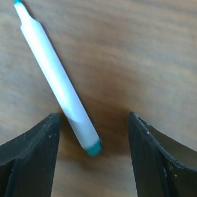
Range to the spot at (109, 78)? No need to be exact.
around 0.15 m

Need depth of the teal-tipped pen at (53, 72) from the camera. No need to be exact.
around 0.14 m

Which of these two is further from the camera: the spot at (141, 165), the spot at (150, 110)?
the spot at (150, 110)

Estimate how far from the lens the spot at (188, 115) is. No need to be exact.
around 0.15 m

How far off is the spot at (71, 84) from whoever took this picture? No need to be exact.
around 0.15 m

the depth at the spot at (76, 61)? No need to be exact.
around 0.15 m

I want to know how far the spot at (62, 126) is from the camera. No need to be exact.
around 0.15 m

